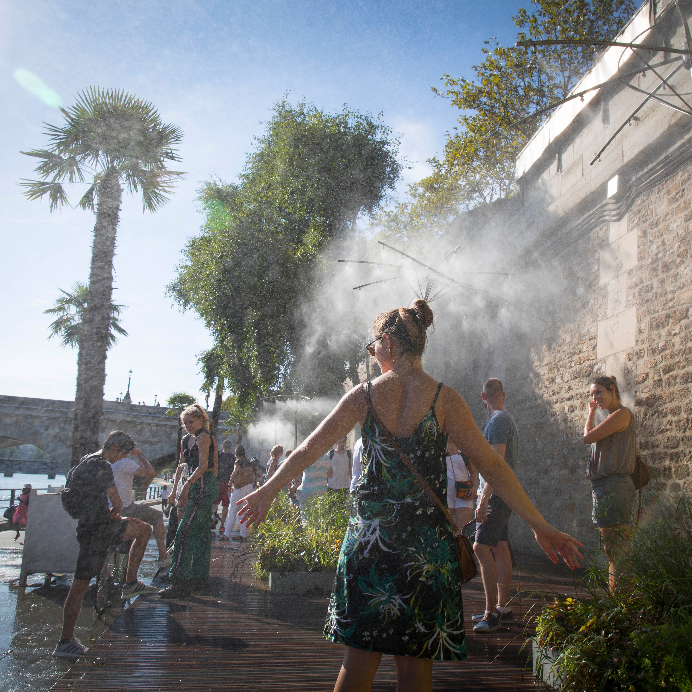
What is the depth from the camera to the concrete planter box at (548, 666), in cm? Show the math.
Edge pixels: (538, 638), (551, 688)
True size across the line of sight ≈ 21.8 cm
Size in pixels = √((551 - 538)² + (688 - 638)²) = 52 px
Focal length ≈ 590 px
Depth = focal length × true size / size in pixels = 590 × 21.8 / 52 = 247.3 cm
